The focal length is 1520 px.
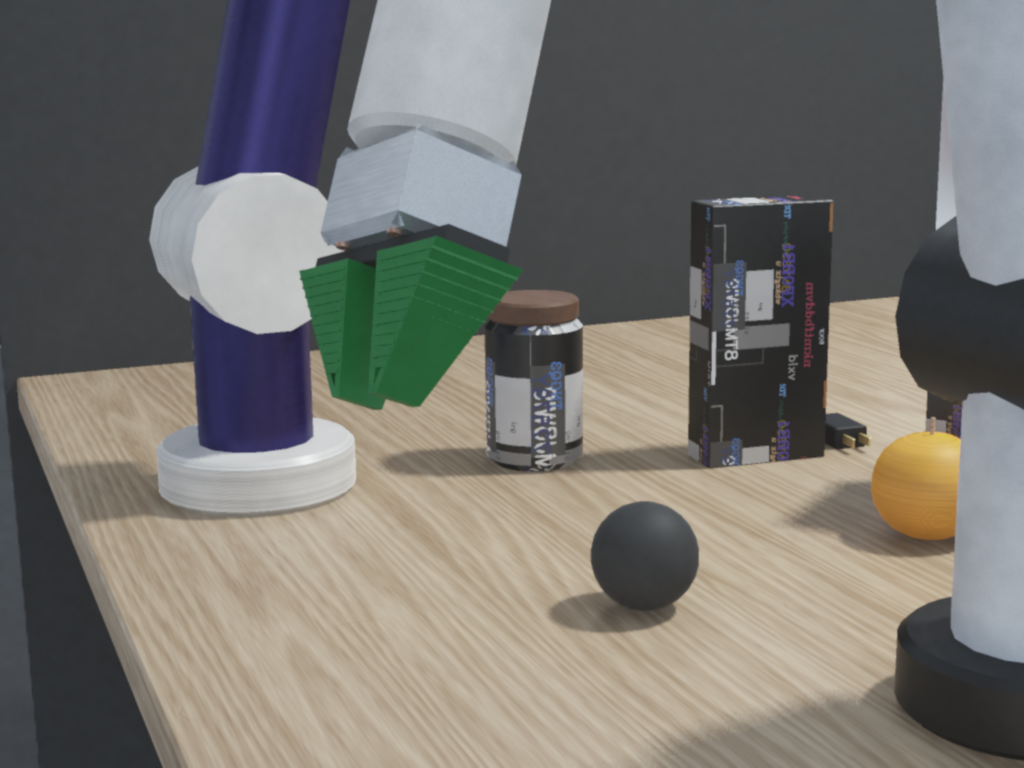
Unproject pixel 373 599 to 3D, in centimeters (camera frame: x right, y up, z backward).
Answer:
(-7.4, -11.6, -81.8)

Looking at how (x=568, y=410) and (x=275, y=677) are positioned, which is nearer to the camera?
(x=275, y=677)

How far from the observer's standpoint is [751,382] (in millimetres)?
1045

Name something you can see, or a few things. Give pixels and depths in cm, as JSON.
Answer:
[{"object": "jar", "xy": [534, 381], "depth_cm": 102.9}, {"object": "plug", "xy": [845, 432], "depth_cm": 109.2}]

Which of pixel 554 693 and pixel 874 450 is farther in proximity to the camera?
pixel 874 450

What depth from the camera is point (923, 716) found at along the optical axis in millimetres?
653

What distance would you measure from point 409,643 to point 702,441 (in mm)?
361

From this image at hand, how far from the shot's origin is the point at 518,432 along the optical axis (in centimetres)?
103.9

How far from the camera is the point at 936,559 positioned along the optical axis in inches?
34.14

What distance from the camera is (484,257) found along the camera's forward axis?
1.506 feet

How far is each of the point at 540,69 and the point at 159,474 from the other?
2.188ft

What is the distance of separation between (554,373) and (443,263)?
0.58 meters

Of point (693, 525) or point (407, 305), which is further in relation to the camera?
point (693, 525)

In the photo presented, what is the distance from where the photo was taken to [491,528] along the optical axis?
93.1 cm

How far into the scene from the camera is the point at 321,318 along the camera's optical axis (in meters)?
0.51

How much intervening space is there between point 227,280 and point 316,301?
0.43 metres

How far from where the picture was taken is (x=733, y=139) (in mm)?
1584

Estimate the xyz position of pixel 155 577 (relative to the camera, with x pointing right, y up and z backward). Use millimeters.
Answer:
(-200, -109, -855)
